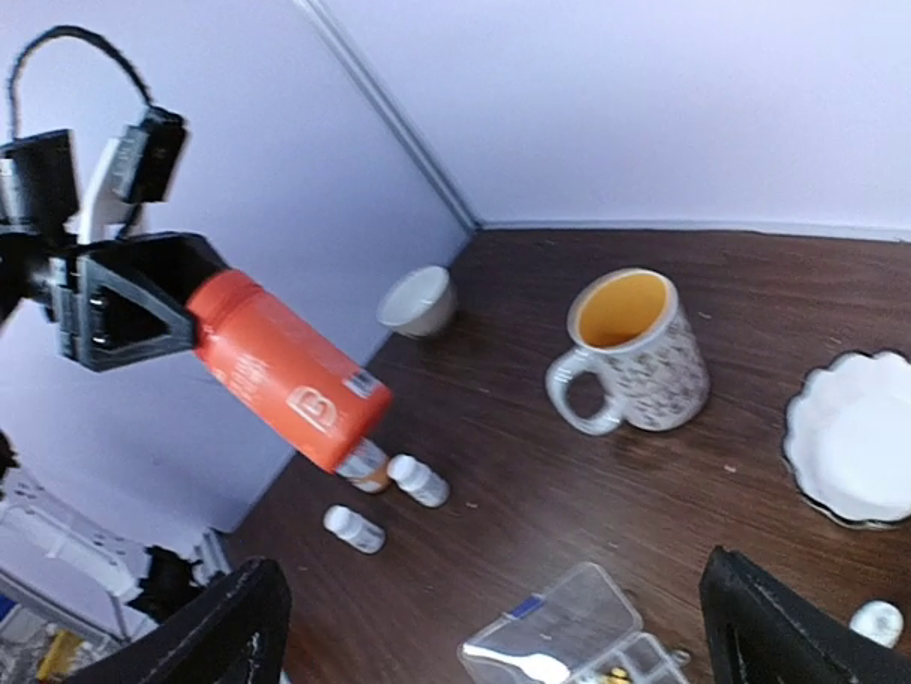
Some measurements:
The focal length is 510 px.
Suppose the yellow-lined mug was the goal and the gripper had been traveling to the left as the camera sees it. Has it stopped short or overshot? Overshot.
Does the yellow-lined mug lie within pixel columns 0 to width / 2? No.
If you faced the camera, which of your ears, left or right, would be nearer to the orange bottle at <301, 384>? Right.
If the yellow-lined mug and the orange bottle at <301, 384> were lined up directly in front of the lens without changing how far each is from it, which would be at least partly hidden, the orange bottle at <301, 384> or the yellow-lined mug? The yellow-lined mug.
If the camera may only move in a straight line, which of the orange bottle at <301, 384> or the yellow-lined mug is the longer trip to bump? The yellow-lined mug.
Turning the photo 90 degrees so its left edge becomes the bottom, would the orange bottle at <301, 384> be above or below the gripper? Below.
